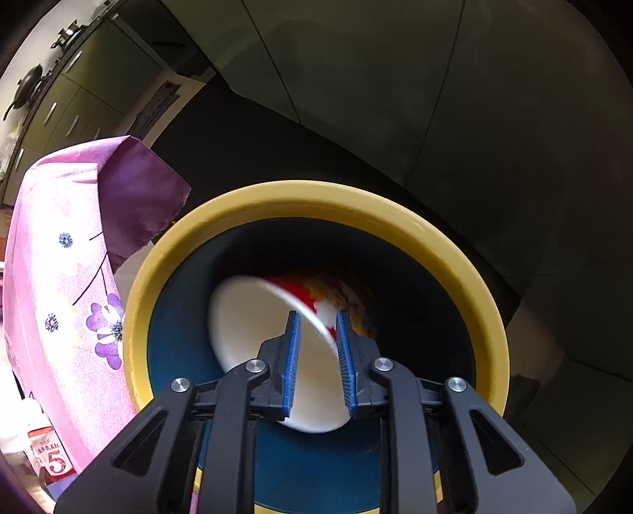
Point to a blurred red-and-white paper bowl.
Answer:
(257, 336)

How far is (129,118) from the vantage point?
108.8cm

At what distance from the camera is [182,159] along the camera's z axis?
0.944 meters

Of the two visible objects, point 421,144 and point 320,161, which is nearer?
point 421,144

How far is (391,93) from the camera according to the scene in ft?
1.128

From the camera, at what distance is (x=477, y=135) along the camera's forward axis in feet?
0.922

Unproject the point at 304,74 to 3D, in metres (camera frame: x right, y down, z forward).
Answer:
(-0.023, -0.437, 0.447)

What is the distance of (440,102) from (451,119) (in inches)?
1.34

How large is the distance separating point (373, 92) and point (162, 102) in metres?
1.443

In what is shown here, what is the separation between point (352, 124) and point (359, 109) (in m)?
0.082

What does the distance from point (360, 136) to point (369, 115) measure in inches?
4.67

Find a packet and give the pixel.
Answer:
[50,455]

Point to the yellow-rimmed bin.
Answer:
(317, 198)

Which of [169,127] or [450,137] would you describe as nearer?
[450,137]

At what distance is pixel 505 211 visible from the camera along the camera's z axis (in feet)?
1.221

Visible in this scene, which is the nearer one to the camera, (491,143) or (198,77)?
(491,143)

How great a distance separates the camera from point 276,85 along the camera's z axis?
22.78 inches

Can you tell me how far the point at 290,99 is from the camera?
61.1 cm

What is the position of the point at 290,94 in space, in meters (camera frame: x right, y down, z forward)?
(-0.067, -0.480, 0.583)

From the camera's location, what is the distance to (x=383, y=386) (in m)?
0.073
